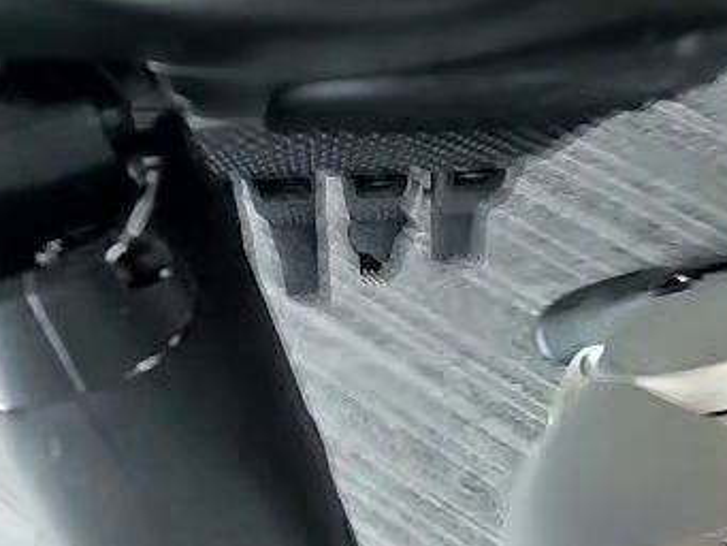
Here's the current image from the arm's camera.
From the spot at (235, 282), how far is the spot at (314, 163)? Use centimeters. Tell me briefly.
Straight line: 1.7 centimeters.
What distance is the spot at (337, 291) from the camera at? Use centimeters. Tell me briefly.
Roughly 66.6 centimeters.
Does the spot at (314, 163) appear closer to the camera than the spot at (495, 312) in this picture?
Yes.
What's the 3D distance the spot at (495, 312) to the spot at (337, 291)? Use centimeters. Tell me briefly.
Just about 15.9 centimeters.
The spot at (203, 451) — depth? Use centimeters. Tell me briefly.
Maybe 7.3 centimeters.
